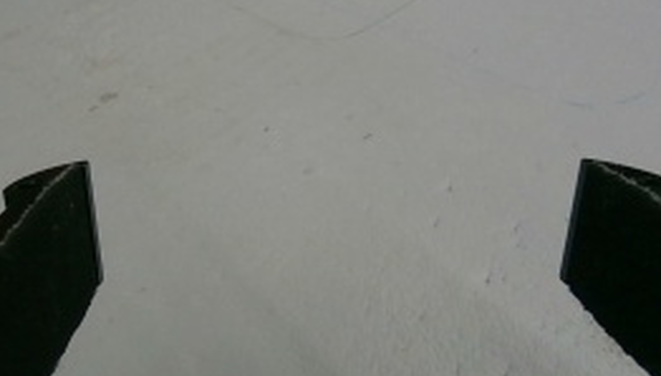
From the camera, pixel (442, 71) is more distant than pixel (245, 286) by 8.6 cm.
From where the picture was taken, pixel (644, 31) is about 29.3 cm away.
Pixel (26, 326) and pixel (644, 31) are 31.5 cm apart.
The direct distance between pixel (500, 238) and pixel (442, 71) works out to 10.1 cm.
Pixel (500, 238) appears at a camera distance of 19.9 cm.
The camera depth at pixel (251, 230) is 19.9 cm.
